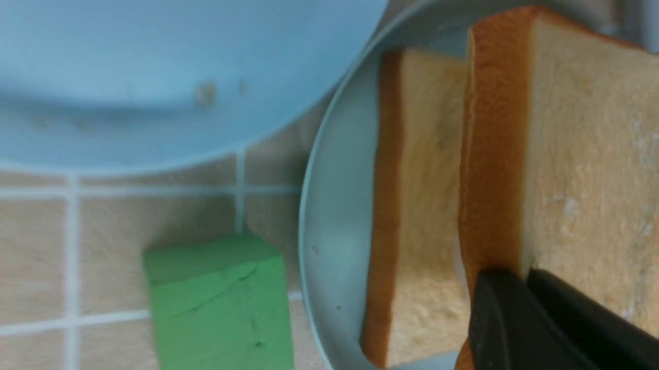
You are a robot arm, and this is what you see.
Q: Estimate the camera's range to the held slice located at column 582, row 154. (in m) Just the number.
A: 0.130
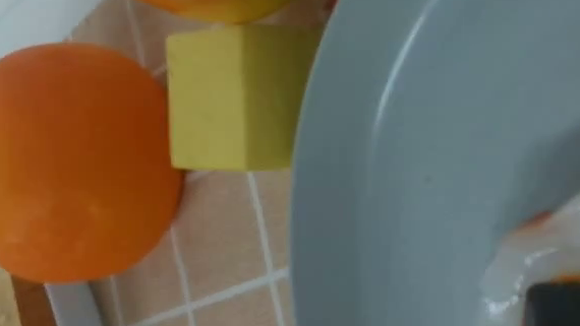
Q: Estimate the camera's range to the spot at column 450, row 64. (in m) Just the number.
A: 0.204
